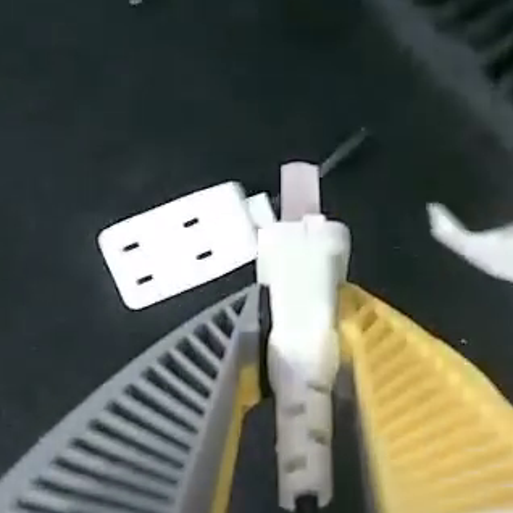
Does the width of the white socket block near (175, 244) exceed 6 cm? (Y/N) N
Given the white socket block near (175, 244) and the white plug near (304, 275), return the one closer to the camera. the white plug
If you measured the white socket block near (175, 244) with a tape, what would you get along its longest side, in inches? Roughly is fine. approximately 2 in
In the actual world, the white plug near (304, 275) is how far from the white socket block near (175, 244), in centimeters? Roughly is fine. approximately 14 cm
